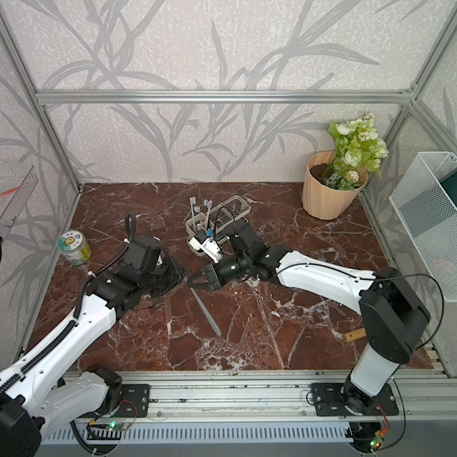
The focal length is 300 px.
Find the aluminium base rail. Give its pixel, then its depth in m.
(176, 397), 0.767 m
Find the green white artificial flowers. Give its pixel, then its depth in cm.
(359, 150), 93.3 cm
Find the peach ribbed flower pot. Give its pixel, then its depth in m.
(322, 201), 1.029 m
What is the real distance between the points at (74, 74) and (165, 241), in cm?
59.8
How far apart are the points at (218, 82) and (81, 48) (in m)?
0.41
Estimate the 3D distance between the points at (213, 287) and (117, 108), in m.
0.68
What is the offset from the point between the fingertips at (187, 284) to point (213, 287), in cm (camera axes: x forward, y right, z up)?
-7.1, 6.5, 0.8
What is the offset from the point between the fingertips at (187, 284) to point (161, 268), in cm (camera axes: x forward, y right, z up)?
-9.3, -5.4, 5.8
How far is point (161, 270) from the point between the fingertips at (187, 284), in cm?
12.6
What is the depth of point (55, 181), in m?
1.14
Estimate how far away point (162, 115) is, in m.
1.04
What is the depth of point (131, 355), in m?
0.82
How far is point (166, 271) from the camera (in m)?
0.70
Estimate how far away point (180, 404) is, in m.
0.75
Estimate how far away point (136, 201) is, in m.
1.18
